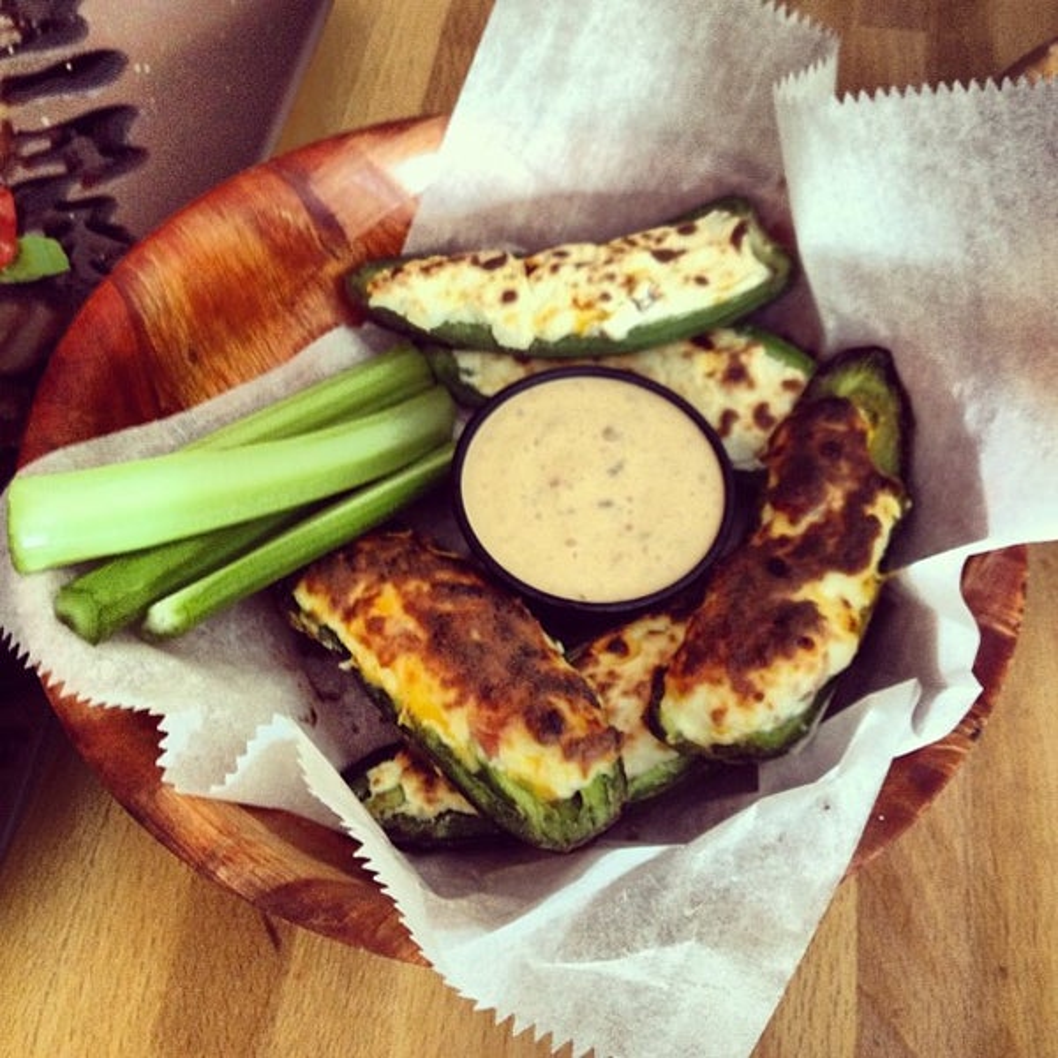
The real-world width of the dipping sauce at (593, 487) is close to 0.065 metres.
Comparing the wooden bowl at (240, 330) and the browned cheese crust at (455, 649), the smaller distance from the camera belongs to the browned cheese crust.
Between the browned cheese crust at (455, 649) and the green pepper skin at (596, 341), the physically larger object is the green pepper skin.
